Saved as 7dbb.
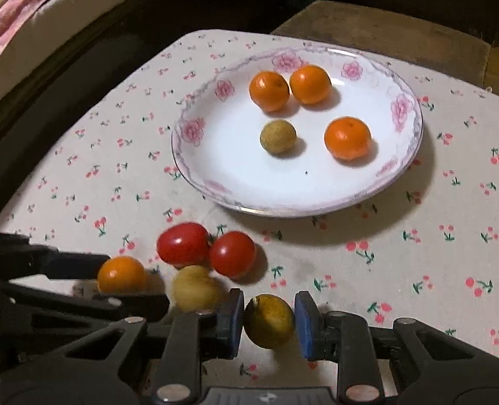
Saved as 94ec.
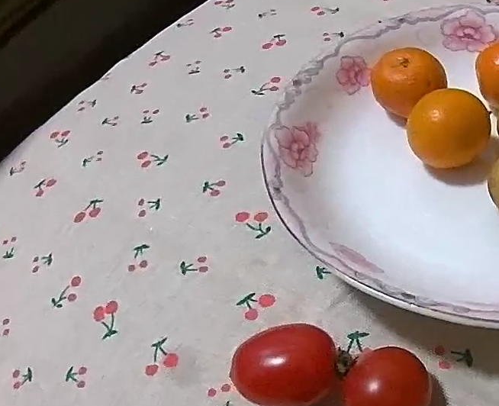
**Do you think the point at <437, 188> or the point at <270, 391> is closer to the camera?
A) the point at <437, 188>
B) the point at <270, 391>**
B

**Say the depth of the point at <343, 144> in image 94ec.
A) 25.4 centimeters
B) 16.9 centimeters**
A

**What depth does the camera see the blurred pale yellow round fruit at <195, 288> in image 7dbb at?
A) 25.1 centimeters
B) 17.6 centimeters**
B

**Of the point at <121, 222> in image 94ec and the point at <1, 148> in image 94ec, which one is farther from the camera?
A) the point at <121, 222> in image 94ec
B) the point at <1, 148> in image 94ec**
B

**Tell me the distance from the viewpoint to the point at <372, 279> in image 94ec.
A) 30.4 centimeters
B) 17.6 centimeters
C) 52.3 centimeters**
B

